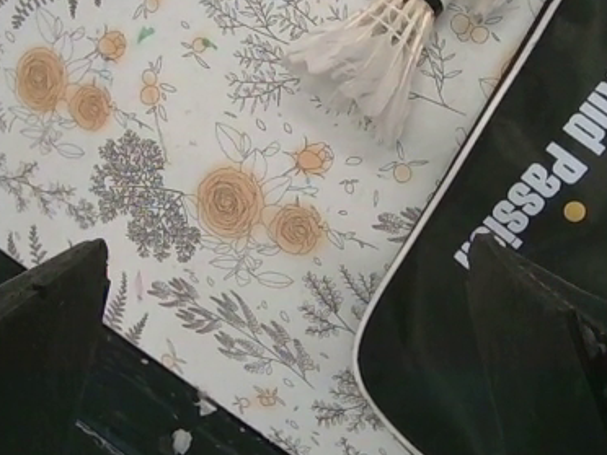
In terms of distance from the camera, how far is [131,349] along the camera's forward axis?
397mm

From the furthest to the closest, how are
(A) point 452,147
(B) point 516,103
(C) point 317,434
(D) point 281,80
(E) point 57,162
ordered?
(E) point 57,162, (C) point 317,434, (D) point 281,80, (A) point 452,147, (B) point 516,103

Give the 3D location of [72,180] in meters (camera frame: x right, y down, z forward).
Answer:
(-0.141, -0.029, 0.388)

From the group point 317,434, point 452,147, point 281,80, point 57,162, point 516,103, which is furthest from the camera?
point 57,162

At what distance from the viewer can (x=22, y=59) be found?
0.389 m

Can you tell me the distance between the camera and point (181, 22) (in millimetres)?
348

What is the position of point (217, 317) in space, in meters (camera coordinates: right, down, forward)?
(-0.049, 0.050, 0.368)

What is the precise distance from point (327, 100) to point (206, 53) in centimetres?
7.6

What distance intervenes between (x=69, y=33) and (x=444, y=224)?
24.8 cm

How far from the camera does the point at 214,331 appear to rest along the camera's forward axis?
1.214 ft

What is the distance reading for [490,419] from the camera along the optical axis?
288 mm

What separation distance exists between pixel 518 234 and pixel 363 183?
0.266ft

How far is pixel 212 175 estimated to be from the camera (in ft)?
1.167

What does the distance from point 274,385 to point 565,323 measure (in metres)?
0.280

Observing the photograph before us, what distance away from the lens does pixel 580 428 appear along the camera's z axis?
0.309 ft

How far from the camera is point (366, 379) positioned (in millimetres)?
317

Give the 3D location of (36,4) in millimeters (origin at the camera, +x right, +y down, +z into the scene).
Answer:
(-164, -137, 379)

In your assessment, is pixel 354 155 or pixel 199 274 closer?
pixel 354 155

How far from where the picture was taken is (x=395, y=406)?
1.016ft

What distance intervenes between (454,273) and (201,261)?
5.69 inches

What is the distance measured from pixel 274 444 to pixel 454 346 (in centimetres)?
13.1

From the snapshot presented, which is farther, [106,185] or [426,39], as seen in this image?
[106,185]

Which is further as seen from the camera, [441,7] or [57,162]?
[57,162]
